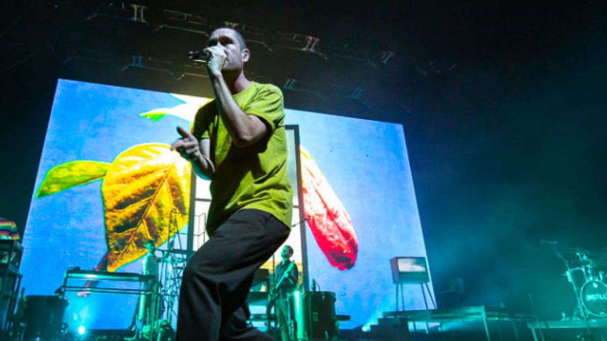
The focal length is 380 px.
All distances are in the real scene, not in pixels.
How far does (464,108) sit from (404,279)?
343 cm

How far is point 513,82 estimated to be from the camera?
6.91 m

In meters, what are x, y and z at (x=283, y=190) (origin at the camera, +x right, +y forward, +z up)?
(-0.08, 1.31, -0.07)

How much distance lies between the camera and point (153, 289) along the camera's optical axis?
4.97 meters

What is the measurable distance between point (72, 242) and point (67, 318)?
111cm

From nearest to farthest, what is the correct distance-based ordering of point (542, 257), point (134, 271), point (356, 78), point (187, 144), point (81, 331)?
point (187, 144)
point (81, 331)
point (134, 271)
point (542, 257)
point (356, 78)

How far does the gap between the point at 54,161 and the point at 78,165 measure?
0.35 meters

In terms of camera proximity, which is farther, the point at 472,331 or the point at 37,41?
the point at 472,331

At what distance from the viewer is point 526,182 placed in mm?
6628

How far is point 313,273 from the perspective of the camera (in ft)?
21.1

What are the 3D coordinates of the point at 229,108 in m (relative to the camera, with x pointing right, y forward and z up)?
(-0.24, 1.15, 0.19)

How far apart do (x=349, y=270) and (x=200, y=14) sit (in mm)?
5112

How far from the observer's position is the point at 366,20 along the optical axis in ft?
21.8

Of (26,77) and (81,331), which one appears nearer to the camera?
(81,331)

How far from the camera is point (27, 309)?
156 inches

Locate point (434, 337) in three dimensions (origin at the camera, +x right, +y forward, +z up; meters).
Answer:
(2.40, 7.32, -3.17)

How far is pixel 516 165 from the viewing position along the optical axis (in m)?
6.70

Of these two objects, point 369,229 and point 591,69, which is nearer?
point 591,69

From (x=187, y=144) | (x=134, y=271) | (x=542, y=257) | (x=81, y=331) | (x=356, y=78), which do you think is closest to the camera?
(x=187, y=144)

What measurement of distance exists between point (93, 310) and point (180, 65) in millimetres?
4538

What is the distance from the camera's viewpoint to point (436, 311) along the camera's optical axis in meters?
6.62

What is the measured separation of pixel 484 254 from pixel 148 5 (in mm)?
7214

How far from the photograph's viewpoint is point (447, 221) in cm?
759
